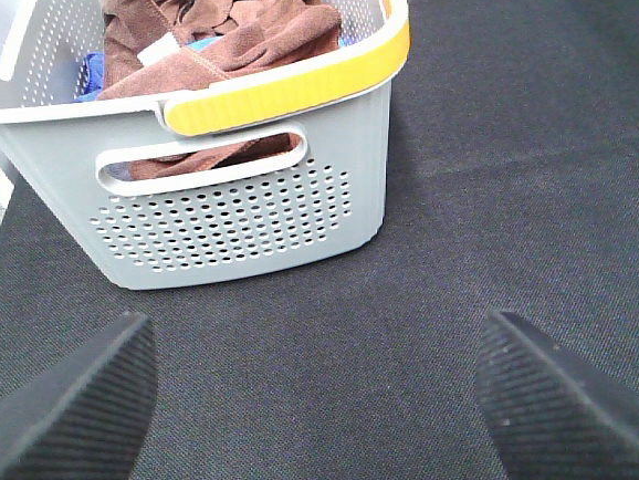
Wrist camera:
Tell me how far it is between pixel (x=336, y=77) and the grey perforated basket at (x=241, y=217). -> 12.8 centimeters
Give me the depth of the reddish-brown towel at (x=241, y=28). -> 44.0 centimeters
How much distance lies between pixel (x=112, y=421) and the reddish-brown towel at (x=241, y=28), point to point? -> 40.0 centimeters
